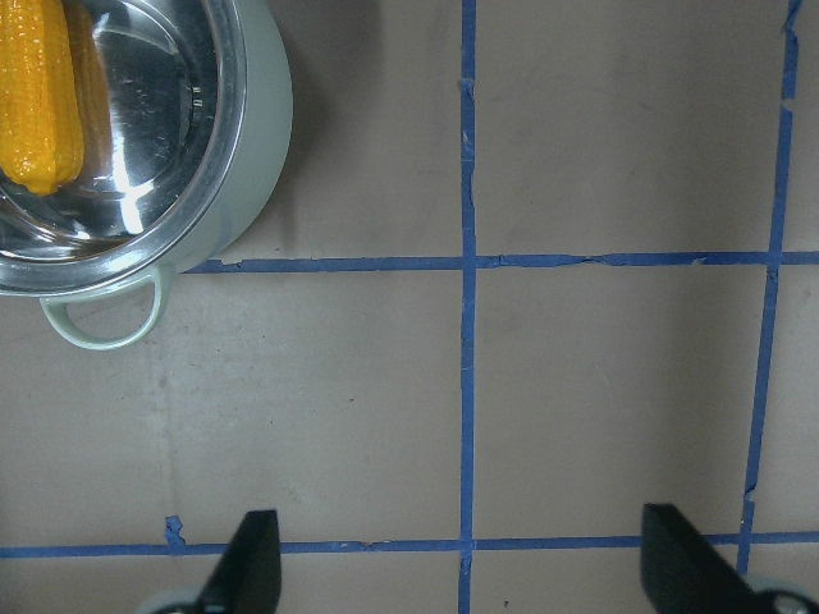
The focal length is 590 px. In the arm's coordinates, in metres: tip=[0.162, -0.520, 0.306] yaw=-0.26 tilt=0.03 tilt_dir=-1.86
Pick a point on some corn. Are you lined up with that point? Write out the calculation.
Corn: at (41, 128)
Going straight down, the gripper lands at: (429, 335)
Error right in the image ≈ -0.236 m
Error up in the image ≈ 0.146 m
Image right, in the arm's axes = (cos(yaw), sin(yaw)) = (cos(-0.26), sin(-0.26)) = (0.966, -0.257)
Image up, in the arm's axes = (-sin(yaw), cos(yaw)) = (0.257, 0.966)
Move = error right * image right + error up * image up = -0.236 * (0.966, -0.257) + 0.146 * (0.257, 0.966) = (-0.190, 0.202) m
Goal = tip + move = (0.162, -0.520) + (-0.190, 0.202) = (-0.028, -0.318) m
Length of the move = sqrt((-0.190)^2 + 0.202^2) = 0.277 m
Lined up (within 0.02 m)? 0.277 >= 0.02, so no
